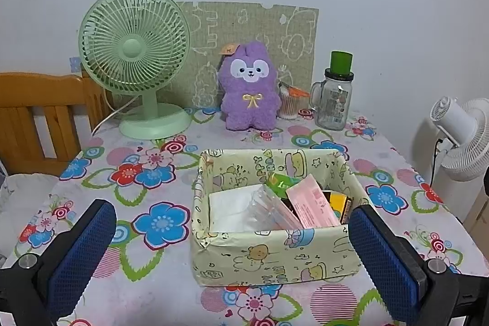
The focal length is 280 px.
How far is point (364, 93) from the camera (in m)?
0.779
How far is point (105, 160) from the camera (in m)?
0.514
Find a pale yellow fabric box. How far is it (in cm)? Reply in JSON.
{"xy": [274, 255], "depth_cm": 24.8}
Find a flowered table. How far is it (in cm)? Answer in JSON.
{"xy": [155, 318], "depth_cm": 23.8}
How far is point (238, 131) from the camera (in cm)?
64.4
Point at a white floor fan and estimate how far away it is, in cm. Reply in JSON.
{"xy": [465, 137], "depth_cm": 63.7}
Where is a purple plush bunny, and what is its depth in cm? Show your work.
Pixel: (249, 92)
Edges: (221, 89), (277, 84)
Size in the image = √((277 - 221)² + (89 - 84)²) = 56 px
True size ≈ 13.3 cm
Distance from the camera = focal length × true size / size in the image = 280 × 13.3 / 56 = 66.5 cm
